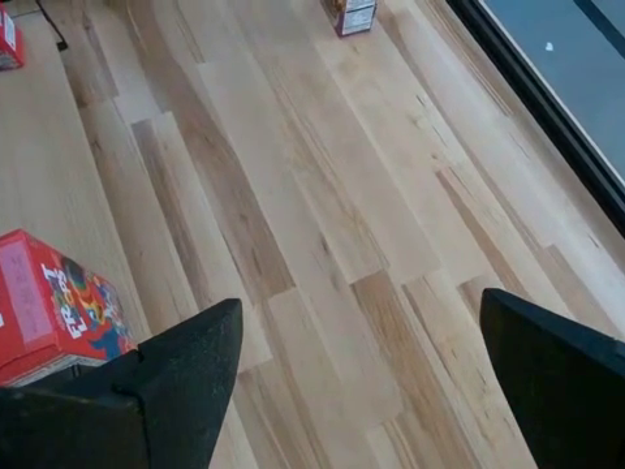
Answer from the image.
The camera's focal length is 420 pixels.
I need to move sideways to line up with the box at <33, 306>, and the move is 15.5 centimeters to the left.
The image puts the box at <33, 306> at a depth of 20.8 centimeters.
